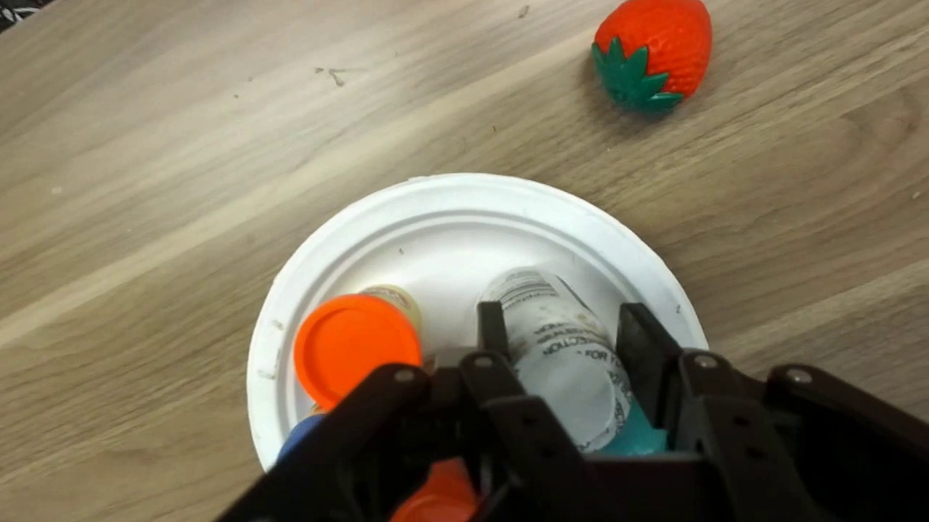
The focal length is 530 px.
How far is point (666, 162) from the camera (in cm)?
24.3
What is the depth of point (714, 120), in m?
0.24
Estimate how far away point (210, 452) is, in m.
0.28
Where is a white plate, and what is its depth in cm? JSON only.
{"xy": [478, 192], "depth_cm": 23.1}
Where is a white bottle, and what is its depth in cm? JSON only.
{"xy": [562, 352], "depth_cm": 15.6}
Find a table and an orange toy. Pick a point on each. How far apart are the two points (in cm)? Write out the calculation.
Table: pixel (798, 181), depth ≈ 24.0 cm
Orange toy: pixel (660, 51), depth ≈ 19.5 cm
Gap in the image plane ≈ 8.9 cm
Depth gap = 24.0 - 19.5 = 4.5 cm
Straight-line distance = √(gap in the image plane² + depth gap²) = √(8.9² + 4.5²) = 10.0 cm
